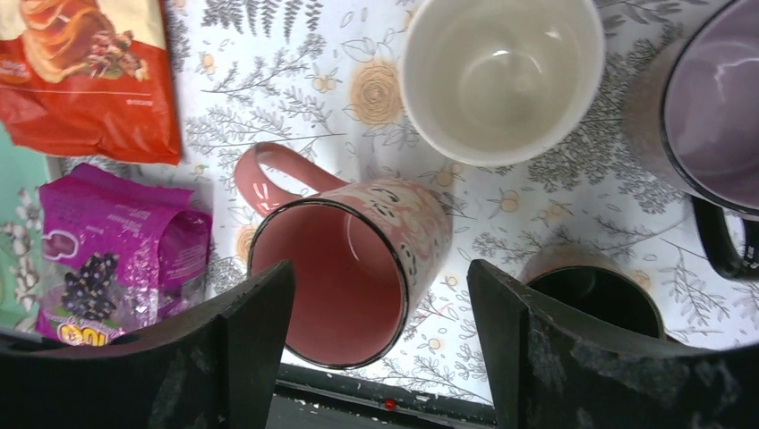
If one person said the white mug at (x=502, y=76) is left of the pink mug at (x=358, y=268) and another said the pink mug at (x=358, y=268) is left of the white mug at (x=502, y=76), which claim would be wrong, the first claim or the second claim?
The first claim
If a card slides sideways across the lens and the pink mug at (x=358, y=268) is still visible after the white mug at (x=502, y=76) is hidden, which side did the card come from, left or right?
Right
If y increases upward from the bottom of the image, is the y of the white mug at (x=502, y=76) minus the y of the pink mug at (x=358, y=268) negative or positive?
Positive
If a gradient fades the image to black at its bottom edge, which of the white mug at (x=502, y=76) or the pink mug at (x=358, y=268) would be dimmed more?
The pink mug
